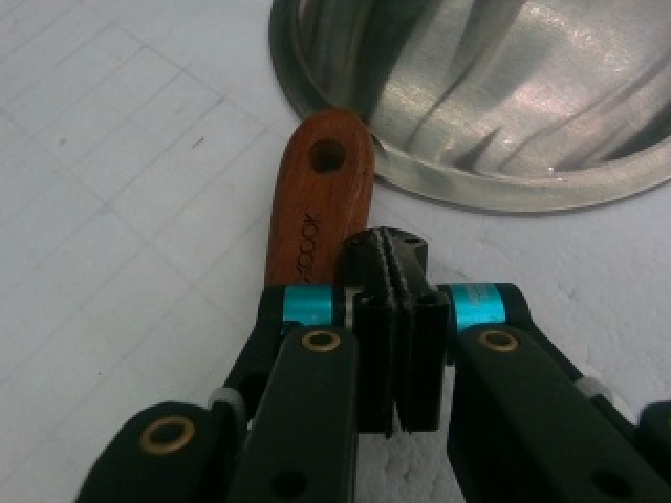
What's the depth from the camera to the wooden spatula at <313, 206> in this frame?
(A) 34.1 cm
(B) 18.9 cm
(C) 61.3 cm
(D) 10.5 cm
D
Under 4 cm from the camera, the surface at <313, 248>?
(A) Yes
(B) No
B
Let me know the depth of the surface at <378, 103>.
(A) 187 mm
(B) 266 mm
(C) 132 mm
C
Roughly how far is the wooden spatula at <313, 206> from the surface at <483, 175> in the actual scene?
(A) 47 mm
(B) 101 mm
A
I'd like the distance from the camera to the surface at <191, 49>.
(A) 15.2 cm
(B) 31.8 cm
A
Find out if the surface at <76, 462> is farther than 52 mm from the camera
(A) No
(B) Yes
B
